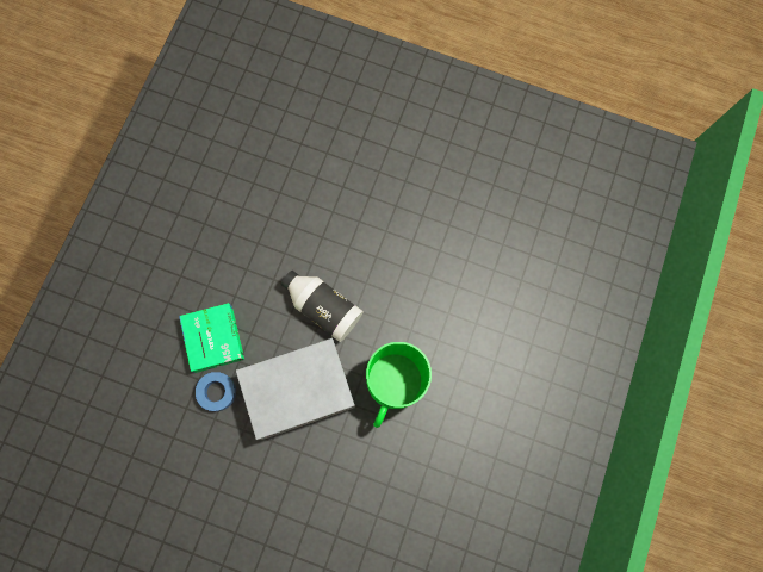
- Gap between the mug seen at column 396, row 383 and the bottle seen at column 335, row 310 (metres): 0.06 m
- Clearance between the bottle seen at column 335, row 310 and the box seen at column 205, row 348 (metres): 0.09 m
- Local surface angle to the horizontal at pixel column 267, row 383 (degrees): 0 deg
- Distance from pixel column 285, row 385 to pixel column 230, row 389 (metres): 0.10 m
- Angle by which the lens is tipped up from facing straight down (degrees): 13 deg
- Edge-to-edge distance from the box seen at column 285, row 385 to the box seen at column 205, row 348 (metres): 0.02 m
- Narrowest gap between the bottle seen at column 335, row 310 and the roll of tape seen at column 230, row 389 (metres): 0.15 m
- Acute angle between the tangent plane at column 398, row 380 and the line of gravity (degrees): 90 deg
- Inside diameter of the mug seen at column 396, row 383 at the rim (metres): 0.09 m
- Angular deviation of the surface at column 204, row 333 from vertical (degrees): 90 deg
